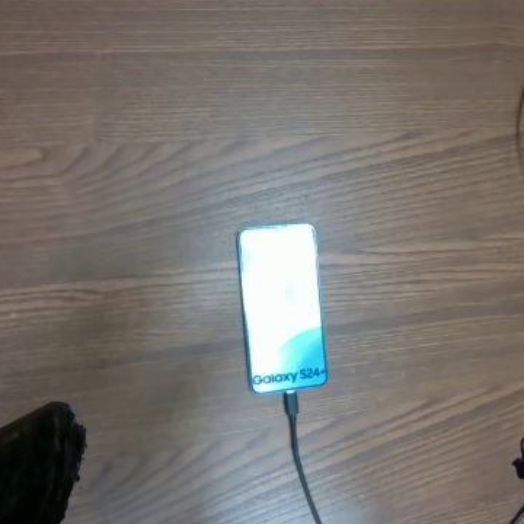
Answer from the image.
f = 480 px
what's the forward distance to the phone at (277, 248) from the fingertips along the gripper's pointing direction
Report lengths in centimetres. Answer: 34.5
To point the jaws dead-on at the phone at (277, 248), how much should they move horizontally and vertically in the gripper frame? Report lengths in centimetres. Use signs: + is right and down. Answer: (-3.1, 11.6)
